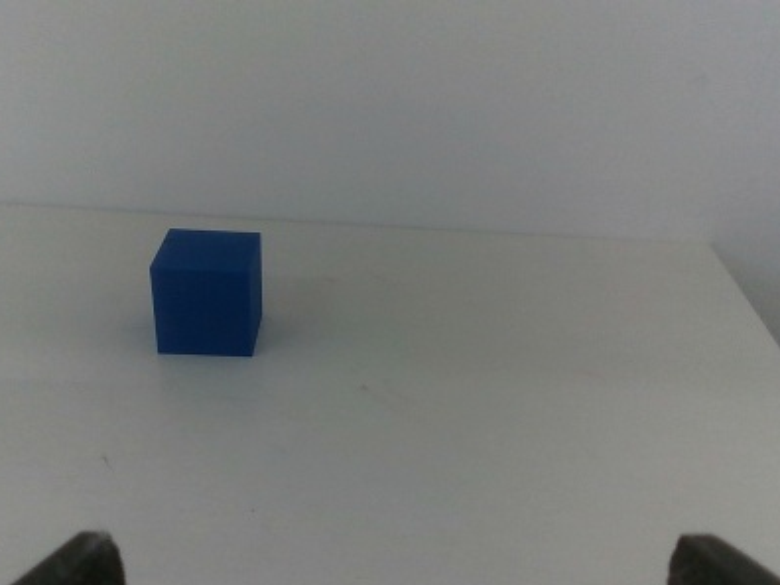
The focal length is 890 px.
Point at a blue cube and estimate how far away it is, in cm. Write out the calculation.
Position in the image: (205, 266)
Opposite edges: (205, 231), (205, 353)
Size in pixels = 353 - 231 = 122 px
Real size ~ 6.7 cm
Distance = focal length * real size / size in pixels = 890 * 6.7 / 122 = 48.9 cm
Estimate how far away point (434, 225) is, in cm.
64.6
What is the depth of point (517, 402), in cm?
44.2
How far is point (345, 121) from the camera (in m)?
0.615
